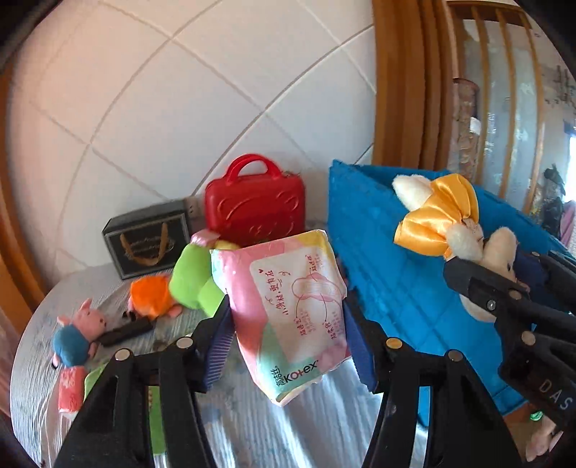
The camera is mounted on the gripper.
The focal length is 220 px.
Compute the norm of the vector from point (356, 146) to point (348, 99). Answer in cm. Answer in a sentence.
Answer:
The distance is about 20.0 centimetres.
Find the distance between point (356, 418) and the camera. Answer in cm. Answer in a sentence.
Answer:
I'd say 27.1 centimetres.
Could you estimate how far point (230, 241) is from the camera? Answer in cm. Answer in a sentence.
Answer:
The camera is 61.5 centimetres from point (230, 241).
